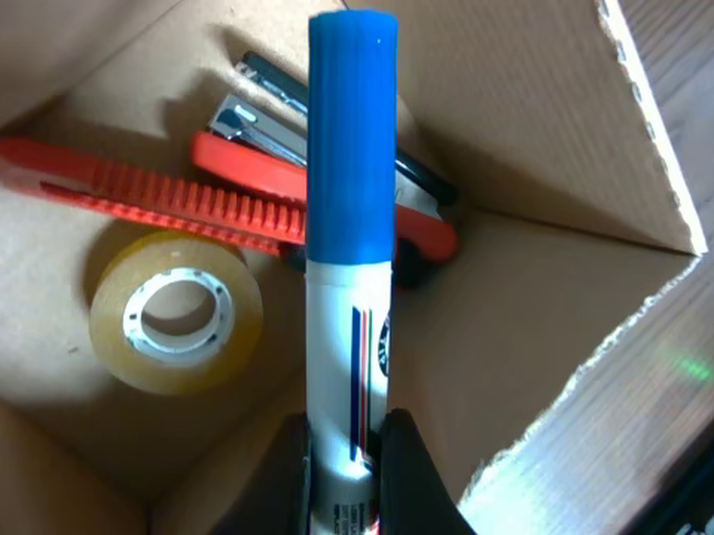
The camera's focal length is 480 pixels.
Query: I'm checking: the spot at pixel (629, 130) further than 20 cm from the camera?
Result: Nope
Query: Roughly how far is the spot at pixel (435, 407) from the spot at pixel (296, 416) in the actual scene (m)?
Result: Close to 0.064 m.
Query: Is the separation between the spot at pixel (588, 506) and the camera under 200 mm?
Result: Nope
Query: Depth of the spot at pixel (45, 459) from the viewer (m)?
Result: The depth is 0.158 m.
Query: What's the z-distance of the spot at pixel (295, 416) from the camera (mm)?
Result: 90 mm.
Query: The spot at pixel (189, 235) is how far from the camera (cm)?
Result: 16.1 cm from the camera.
